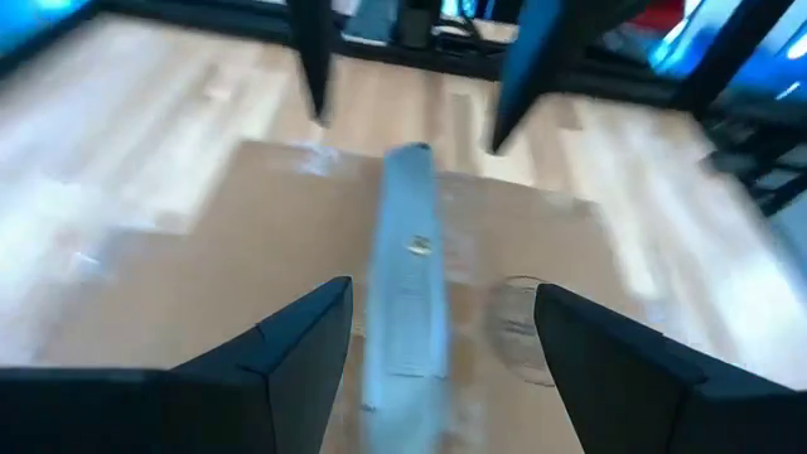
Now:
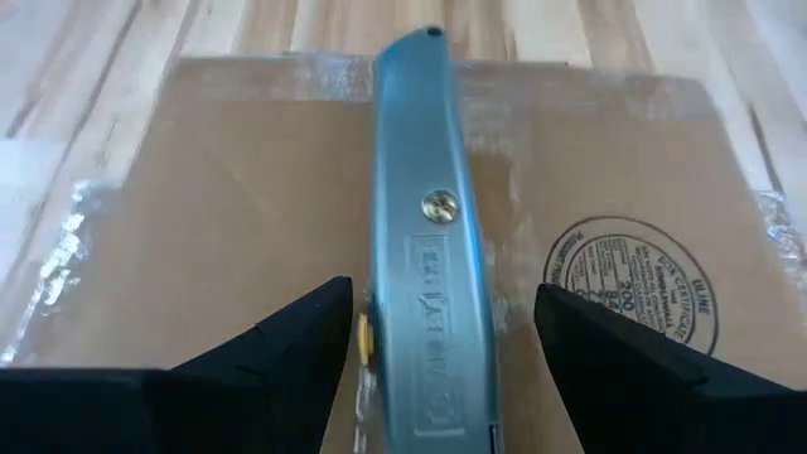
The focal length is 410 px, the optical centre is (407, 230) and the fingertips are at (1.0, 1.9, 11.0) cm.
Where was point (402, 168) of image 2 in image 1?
[401, 221]
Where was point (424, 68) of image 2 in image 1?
[417, 166]
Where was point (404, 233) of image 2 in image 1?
[393, 258]
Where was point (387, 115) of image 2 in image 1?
[390, 189]
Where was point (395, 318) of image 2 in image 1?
[382, 309]
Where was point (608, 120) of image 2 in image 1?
[535, 216]
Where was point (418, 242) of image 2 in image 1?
[402, 264]
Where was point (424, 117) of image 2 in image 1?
[417, 193]
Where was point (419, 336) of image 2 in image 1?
[398, 319]
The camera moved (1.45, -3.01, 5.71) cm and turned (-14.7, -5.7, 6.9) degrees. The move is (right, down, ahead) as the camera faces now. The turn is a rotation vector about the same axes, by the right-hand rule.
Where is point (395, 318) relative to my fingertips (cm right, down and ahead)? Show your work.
In image 1: (382, 309)
Lens distortion: small
Corrected for the turn = (382, 309) rotated by (14.7, 5.7, -6.9) degrees = (426, 203)
Parallax in y = 203 - 318 = -115 px
Pixels from centre = 203 - 230 = -27 px
Depth = (focal length * move down - pixels from centre * move ahead) / parallax = (410 * (-3.01) - (-27) * 5.71) / (-115) = (-1234.1 - (-154.17)) / (-115) = -1079.93 / (-115) = 9.4 cm
Right of the camera = (x - centre x) * depth / focal length = (395 - 407) * 9.4 / 410 = -0.3 cm
Down from the camera = (y - centre y) * depth / focal length = (318 - 230) * 9.4 / 410 = 2.0 cm
Offset = (right, down, depth) - fingertips = (-0.3, 2.0, 9.4) - (1.0, 1.9, 11.0) = (-1.3, 0.1, -1.6) cm
Between the fingers? yes
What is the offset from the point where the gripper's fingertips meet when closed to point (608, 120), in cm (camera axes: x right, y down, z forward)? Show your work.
In image 1: (535, 216)
Lens distortion: small, but the shift is too small to rely on once the turn is undone
Depth by eye ≈ 14.3 cm
Right of the camera = (x - centre x) * depth / focal length = (608 - 407) * 14.3 / 410 = 7.0 cm
Down from the camera = (y - centre y) * depth / focal length = (120 - 230) * 14.3 / 410 = -3.8 cm
Offset = (right, down, depth) - fingertips = (7.0, -3.8, 14.3) - (1.0, 1.9, 11.0) = (6.0, -5.7, 3.3) cm
Between the fingers? no
